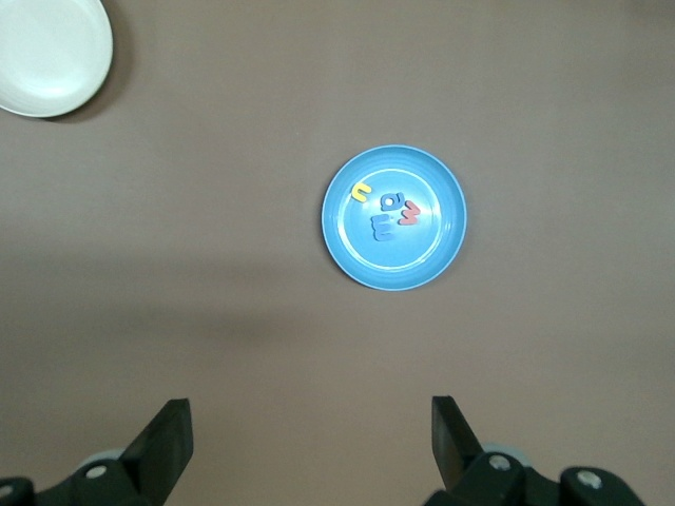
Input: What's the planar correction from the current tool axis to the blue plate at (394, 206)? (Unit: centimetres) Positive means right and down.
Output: (9.2, -8.0)
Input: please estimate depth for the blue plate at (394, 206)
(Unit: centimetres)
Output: 57.0
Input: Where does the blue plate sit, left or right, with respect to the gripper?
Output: right
